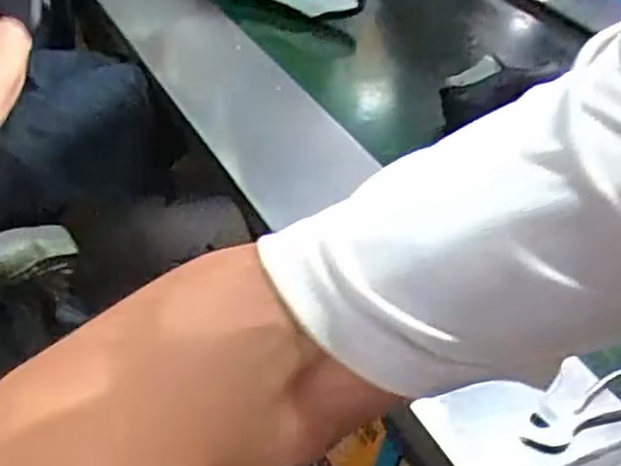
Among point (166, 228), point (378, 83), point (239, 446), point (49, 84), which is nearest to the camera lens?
point (239, 446)

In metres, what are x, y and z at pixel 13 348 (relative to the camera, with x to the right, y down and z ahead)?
(-0.523, 0.203, 1.204)

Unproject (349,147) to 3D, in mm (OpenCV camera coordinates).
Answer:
(57, -125, 1030)

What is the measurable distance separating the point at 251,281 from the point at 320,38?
4.445 feet

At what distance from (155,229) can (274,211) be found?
261 mm

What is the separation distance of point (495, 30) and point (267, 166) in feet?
4.224

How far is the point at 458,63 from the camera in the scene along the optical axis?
81.46 inches

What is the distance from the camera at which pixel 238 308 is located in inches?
8.95

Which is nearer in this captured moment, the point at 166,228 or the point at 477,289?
the point at 477,289

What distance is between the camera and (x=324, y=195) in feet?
3.535

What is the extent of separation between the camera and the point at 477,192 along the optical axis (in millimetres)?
220

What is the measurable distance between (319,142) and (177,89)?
465 mm

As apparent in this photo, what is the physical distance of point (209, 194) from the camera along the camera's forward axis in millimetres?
1213

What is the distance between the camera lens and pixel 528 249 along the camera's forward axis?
0.221 meters

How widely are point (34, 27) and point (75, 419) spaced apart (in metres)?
1.081

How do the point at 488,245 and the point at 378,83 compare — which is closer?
the point at 488,245

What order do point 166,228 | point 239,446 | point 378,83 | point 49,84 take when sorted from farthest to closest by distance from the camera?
point 378,83 → point 166,228 → point 49,84 → point 239,446

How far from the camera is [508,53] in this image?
218.0 cm

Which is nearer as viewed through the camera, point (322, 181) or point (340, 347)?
point (340, 347)

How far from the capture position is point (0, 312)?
114.6 centimetres

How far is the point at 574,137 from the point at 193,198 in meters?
1.029

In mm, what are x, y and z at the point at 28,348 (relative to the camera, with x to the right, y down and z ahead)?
(-500, 204, 1212)

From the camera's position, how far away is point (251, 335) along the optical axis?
22.3 centimetres
